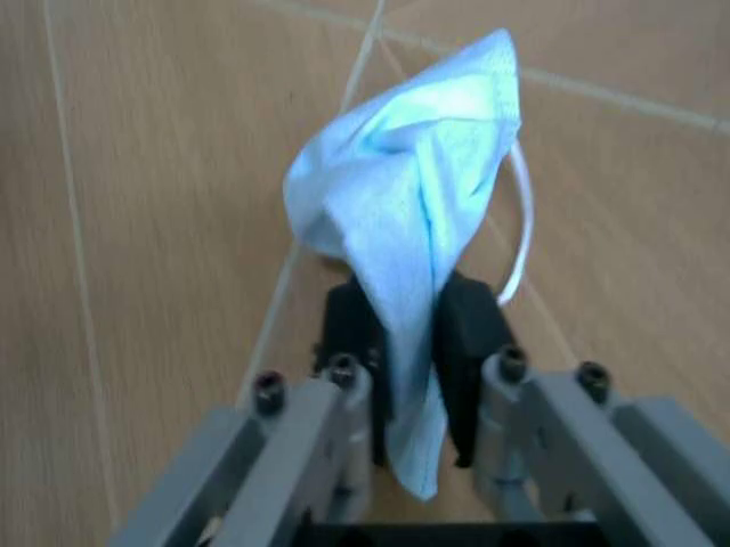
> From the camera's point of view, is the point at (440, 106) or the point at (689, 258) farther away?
The point at (689, 258)
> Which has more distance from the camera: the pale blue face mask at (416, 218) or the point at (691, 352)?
The point at (691, 352)
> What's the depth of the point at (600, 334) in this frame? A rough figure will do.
14 centimetres
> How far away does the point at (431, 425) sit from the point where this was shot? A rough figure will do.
11 centimetres
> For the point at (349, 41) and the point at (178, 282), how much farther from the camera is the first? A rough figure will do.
5 centimetres
